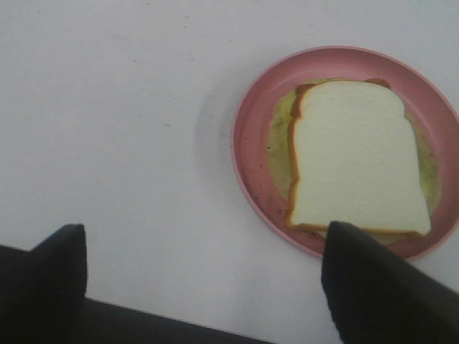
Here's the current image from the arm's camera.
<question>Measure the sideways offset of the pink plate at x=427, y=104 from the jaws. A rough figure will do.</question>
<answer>Right by 22 cm.</answer>
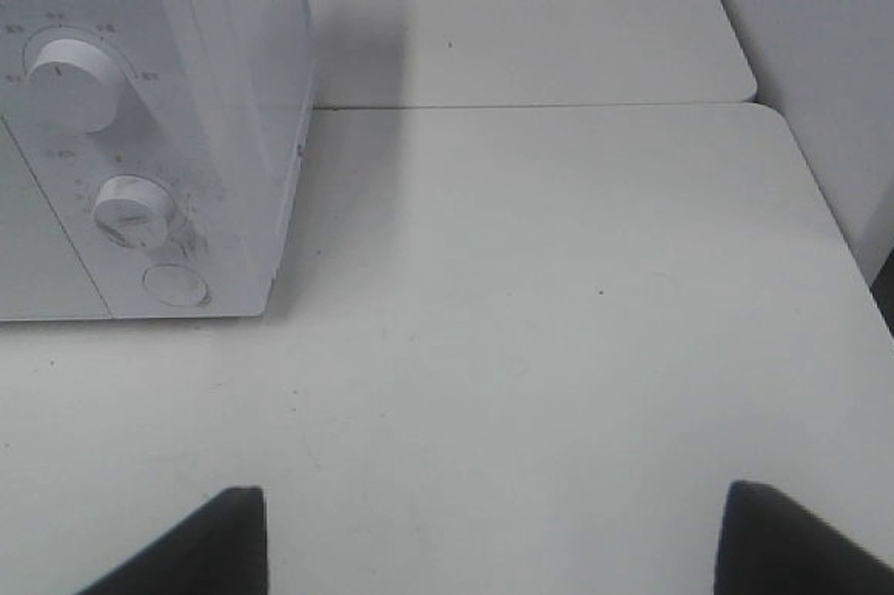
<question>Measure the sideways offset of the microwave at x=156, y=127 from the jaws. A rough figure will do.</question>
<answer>Left by 15 cm.</answer>
